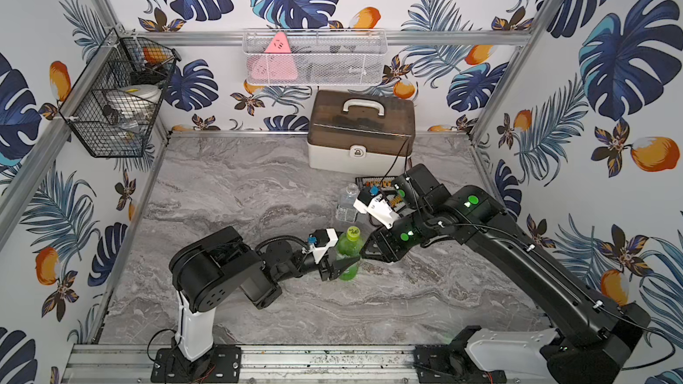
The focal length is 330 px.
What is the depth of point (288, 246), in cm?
70.9
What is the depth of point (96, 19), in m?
0.881
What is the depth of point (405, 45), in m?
0.998
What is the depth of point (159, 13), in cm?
91.5
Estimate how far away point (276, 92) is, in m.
1.148
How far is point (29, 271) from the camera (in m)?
0.666
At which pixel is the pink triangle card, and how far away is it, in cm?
(277, 63), 92.0 cm
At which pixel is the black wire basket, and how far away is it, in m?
(112, 109), 0.841 m
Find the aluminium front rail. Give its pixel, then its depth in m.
(329, 365), 0.772 m
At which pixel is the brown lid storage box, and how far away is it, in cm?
(348, 132), 96.8 cm
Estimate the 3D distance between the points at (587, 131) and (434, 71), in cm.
44.5
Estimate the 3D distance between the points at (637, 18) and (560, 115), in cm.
25.6
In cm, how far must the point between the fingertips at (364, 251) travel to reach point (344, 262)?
7.5
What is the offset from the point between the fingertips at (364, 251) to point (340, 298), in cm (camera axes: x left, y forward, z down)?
3.5, 15.7, 16.1
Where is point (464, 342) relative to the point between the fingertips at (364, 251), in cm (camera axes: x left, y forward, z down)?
-19.3, -4.2, 17.4
